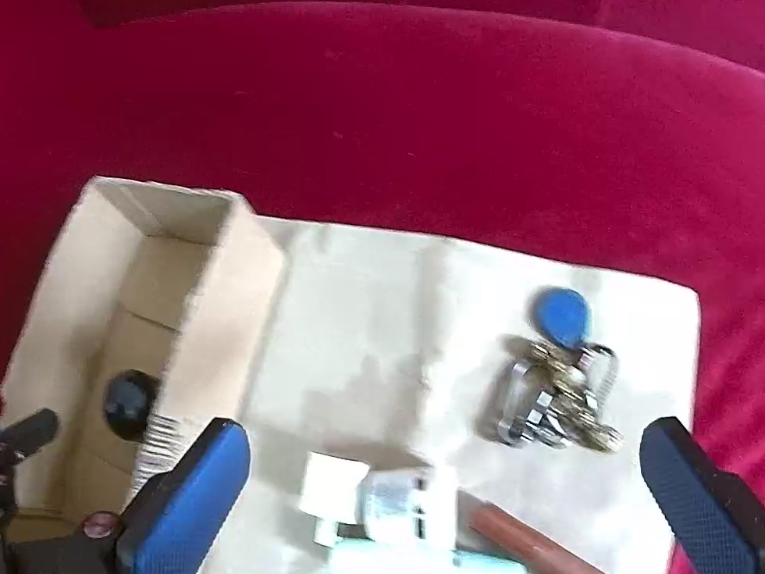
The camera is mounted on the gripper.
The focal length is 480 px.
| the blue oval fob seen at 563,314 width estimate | 2.9 centimetres |
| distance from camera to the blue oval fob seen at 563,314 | 24.4 centimetres |
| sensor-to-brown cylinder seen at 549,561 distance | 19.1 centimetres |
